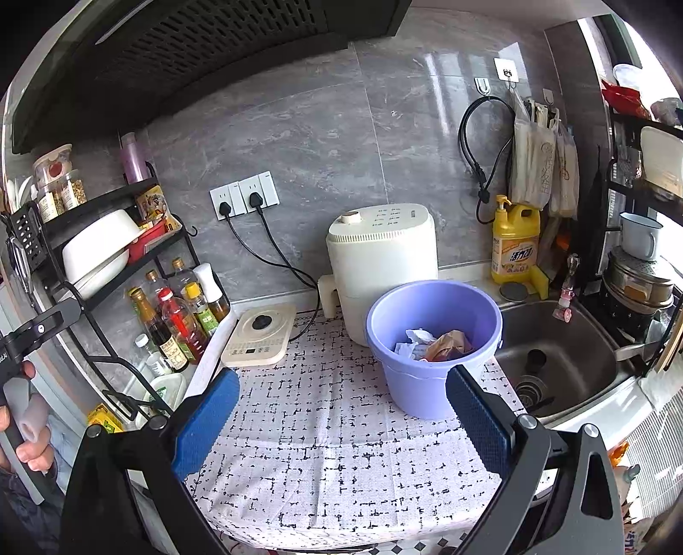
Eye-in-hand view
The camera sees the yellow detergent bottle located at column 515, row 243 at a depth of 55.1 cm.
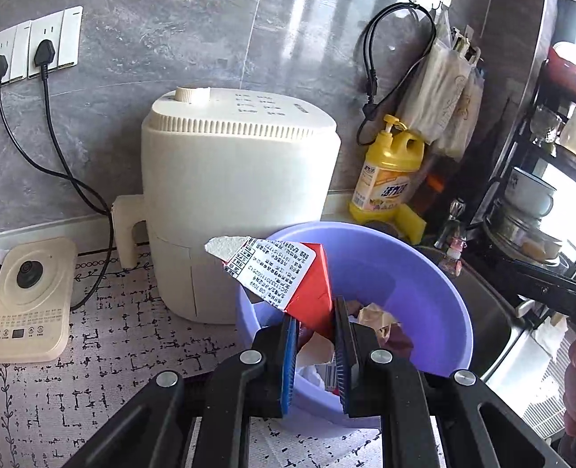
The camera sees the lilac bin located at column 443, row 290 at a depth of 22.6 cm.
